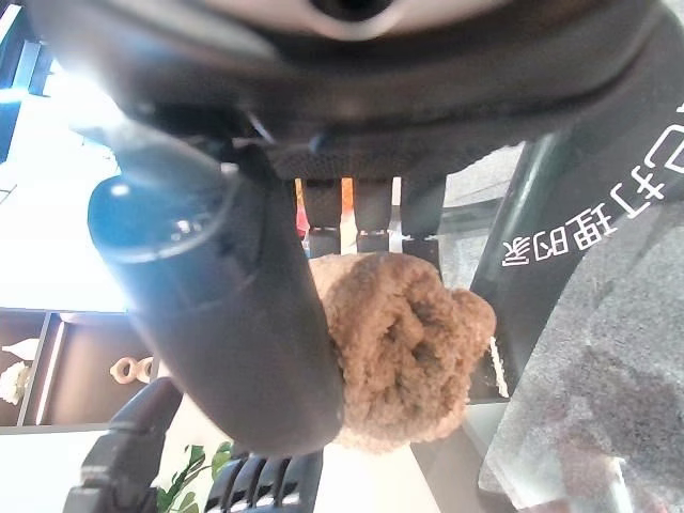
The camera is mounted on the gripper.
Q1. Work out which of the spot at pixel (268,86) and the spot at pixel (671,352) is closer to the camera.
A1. The spot at pixel (268,86).

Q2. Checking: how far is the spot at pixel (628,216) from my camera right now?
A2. 20.5 cm.

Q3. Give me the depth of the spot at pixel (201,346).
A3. 6.0 cm.

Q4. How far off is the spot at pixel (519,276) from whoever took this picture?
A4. 29.1 cm.

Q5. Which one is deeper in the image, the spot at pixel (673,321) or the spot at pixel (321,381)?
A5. The spot at pixel (673,321).

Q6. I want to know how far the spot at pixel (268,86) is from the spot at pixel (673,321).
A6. 27.9 cm.

